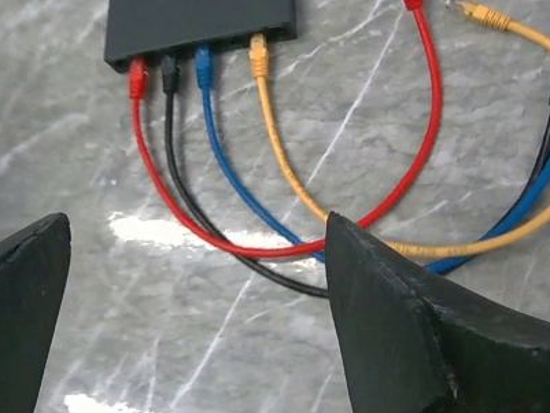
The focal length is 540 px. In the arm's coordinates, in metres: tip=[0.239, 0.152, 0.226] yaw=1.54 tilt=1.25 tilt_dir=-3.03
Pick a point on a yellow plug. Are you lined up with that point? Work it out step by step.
Yellow plug: at (259, 54)
Where the gripper would land if lowered straight down: (343, 302)
Error right in the image ≈ -0.046 m
Error up in the image ≈ 0.180 m
Image right, in the arm's axes = (cos(yaw), sin(yaw)) = (cos(1.54), sin(1.54)) = (0.031, 1.000)
Image up, in the arm's axes = (-sin(yaw), cos(yaw)) = (-1.000, 0.031)
Move = error right × image right + error up × image up = -0.046 × (0.031, 1.000) + 0.180 × (-1.000, 0.031) = (-0.181, -0.040) m
New position = tip + move = (0.239, 0.152) + (-0.181, -0.040) = (0.058, 0.112) m
Distance to move = √((-0.181)² + (-0.040)²) = 0.185 m
Lined up (within 0.02 m)? 0.185 ≥ 0.02, so no
